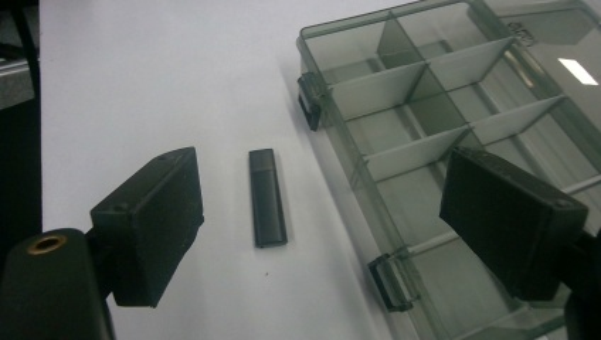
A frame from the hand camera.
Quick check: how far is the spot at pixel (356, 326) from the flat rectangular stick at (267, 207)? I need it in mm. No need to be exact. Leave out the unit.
79
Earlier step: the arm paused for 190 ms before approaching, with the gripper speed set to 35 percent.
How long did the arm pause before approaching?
The arm paused for 190 ms before approaching.
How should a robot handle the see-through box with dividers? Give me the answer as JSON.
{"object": "clear divided box", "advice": "Support it from underneath, keep it level, and avoid squeezing the thin plastic walls or pulling on the latches."}
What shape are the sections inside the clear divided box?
The sections inside the box are rectangular.
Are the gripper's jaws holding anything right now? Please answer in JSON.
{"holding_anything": false}
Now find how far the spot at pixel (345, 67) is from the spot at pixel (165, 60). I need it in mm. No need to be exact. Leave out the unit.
138
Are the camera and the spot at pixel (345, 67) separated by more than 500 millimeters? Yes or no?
no
